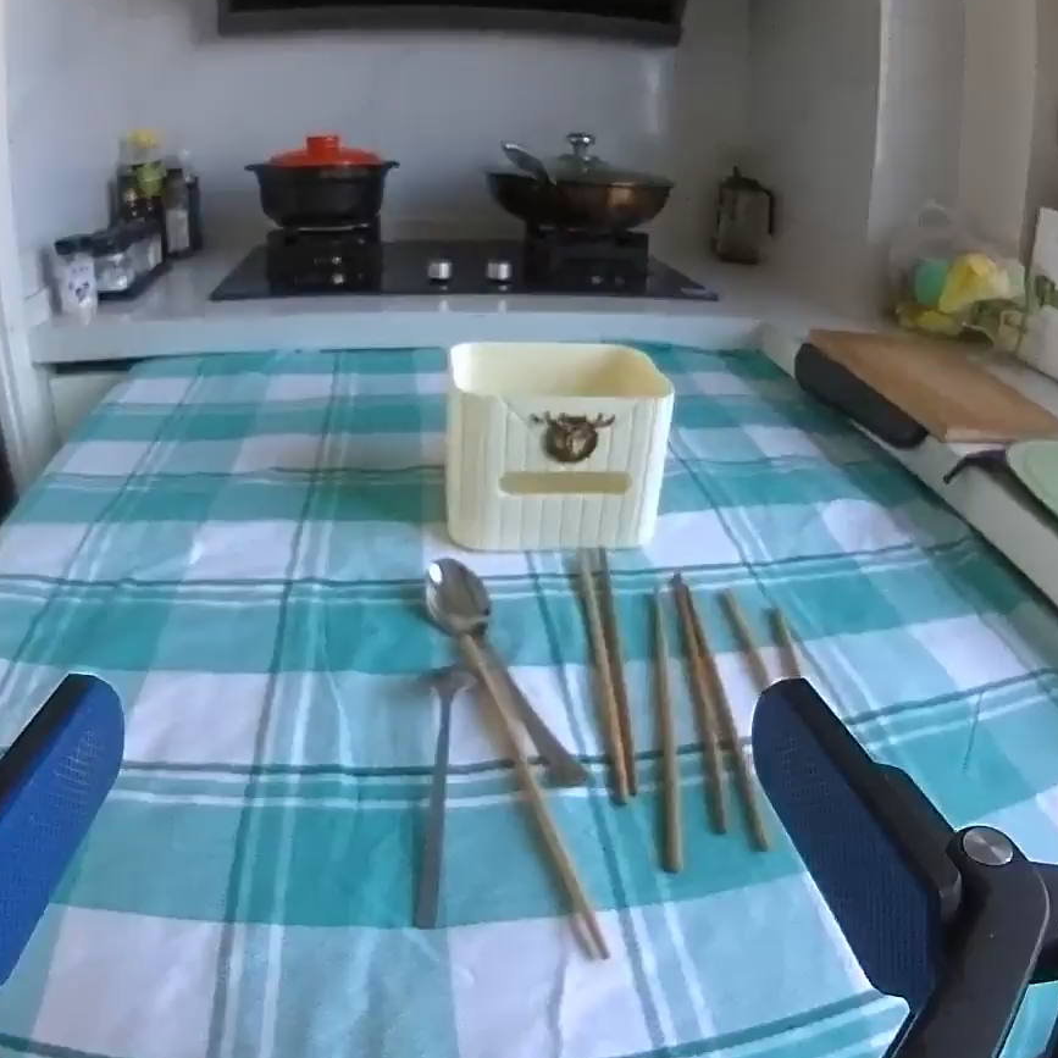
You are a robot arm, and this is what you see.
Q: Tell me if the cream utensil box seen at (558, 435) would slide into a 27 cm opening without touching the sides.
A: Yes
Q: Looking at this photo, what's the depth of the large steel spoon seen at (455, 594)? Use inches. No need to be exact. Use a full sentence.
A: Relative to the camera, the large steel spoon seen at (455, 594) sits at a depth of 19 in.
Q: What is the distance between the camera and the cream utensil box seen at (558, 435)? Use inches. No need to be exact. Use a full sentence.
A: From where the picture was taken, the cream utensil box seen at (558, 435) is about 21 in away.
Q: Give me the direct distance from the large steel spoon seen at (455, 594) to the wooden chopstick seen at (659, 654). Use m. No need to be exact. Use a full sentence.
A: The large steel spoon seen at (455, 594) and the wooden chopstick seen at (659, 654) sit about 0.14 m from each other.
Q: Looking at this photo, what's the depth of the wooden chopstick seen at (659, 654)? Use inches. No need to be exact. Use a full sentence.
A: The wooden chopstick seen at (659, 654) appears at a camera distance of 18 in.
